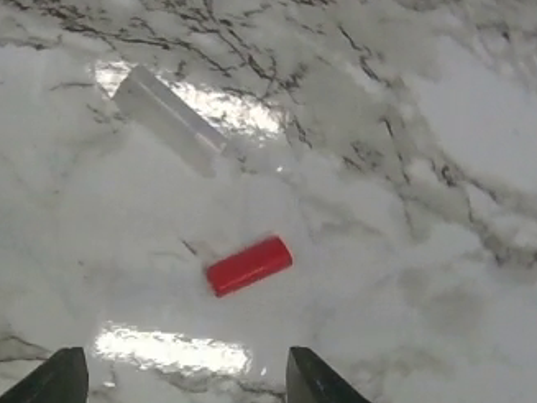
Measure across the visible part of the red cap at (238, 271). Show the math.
True span ≈ 3.1 cm
Endpoints: (210, 285), (286, 248)
Apparent span = √((286 − 210)² + (285 − 248)²) = 85 px
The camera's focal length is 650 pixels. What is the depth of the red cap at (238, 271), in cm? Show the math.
Depth = focal length × true span ÷ apparent span = 650 × 3.1 ÷ 85 = 23.7 cm
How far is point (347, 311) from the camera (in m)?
0.26
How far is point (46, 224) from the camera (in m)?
0.22
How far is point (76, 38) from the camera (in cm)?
21.1
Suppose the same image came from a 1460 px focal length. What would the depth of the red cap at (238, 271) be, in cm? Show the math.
Depth = focal length × true span ÷ apparent span = 1460 × 3.1 ÷ 85 = 53.2 cm
